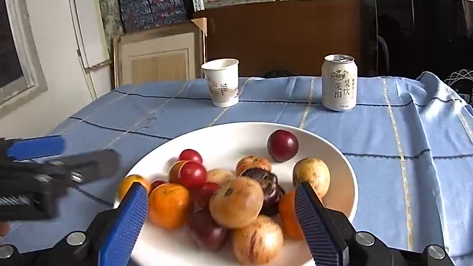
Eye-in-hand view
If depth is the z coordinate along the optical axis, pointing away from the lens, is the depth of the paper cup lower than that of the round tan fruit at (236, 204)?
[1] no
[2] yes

1

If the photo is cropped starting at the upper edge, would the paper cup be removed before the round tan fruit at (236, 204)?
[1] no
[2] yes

2

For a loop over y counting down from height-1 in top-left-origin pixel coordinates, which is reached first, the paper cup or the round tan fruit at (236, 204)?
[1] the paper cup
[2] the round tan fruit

2

